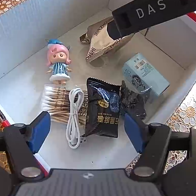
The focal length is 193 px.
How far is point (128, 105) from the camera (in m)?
0.248
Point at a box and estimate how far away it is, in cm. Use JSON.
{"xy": [28, 27], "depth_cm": 25.8}
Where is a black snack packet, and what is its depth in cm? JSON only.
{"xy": [102, 108], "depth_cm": 22.3}
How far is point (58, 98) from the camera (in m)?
0.251
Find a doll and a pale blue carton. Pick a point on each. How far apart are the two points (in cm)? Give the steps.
Doll: pixel (59, 63), depth ≈ 27.9 cm
Pale blue carton: pixel (145, 73), depth ≈ 26.9 cm
Gap across the image ≈ 12.5 cm
Depth gap = 27.9 − 26.9 = 1.0 cm
Distance = √(gap across the image² + depth gap²) = √(12.5² + 1.0²) = 12.5 cm
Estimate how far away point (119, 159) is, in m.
0.236
